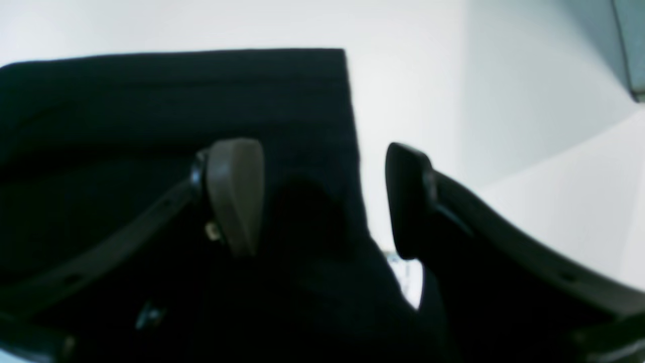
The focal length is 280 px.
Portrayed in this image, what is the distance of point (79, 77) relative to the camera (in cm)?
12.9

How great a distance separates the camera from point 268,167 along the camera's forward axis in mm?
136

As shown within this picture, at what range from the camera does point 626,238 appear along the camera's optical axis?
0.543 feet

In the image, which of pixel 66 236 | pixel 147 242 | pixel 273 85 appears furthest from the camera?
pixel 273 85

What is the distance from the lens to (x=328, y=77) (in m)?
0.148

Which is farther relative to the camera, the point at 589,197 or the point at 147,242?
the point at 589,197

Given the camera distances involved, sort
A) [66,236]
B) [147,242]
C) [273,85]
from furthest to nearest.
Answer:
[273,85] → [66,236] → [147,242]

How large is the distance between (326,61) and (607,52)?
19.1cm

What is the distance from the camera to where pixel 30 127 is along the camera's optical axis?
0.124 m

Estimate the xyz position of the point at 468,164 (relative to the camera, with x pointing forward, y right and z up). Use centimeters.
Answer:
(15.5, 8.2, 1.0)

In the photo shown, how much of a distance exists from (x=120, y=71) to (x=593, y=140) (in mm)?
271

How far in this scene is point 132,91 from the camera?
0.133m

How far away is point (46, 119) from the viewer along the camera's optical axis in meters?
0.126

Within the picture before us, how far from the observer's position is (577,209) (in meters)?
0.162

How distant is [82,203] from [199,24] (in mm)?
102

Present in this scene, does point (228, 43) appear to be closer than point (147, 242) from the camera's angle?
No

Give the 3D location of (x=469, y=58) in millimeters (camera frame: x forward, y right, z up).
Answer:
(163, 87, 73)

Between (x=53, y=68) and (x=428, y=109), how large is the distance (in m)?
0.188

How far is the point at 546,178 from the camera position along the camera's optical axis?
0.531 feet

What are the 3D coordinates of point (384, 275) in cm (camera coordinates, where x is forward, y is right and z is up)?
(11.6, 2.6, -3.9)

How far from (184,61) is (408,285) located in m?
0.151

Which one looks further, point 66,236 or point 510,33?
point 510,33
